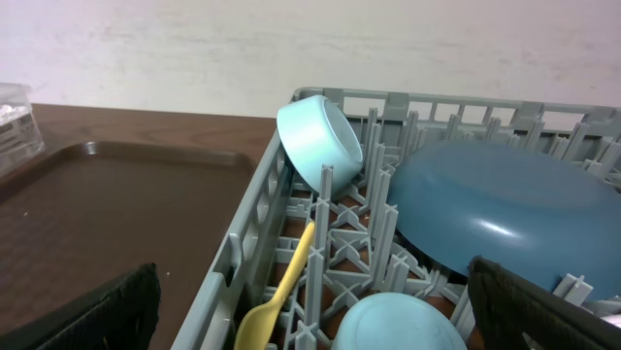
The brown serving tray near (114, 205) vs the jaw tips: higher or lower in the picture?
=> higher
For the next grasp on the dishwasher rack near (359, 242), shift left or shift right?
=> right
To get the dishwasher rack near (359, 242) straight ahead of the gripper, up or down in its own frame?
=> down
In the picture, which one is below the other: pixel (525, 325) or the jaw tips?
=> pixel (525, 325)
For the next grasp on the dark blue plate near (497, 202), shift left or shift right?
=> right
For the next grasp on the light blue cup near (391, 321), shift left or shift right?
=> right
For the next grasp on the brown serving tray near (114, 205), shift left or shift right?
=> left
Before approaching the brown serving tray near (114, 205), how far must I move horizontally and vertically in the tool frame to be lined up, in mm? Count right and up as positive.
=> -232, -119
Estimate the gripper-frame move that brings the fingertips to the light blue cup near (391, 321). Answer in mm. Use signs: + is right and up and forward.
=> 38, -50, 31
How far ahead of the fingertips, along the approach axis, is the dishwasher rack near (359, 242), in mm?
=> 187
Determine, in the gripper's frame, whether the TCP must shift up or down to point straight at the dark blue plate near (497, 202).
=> down
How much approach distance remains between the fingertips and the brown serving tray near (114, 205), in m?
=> 0.251
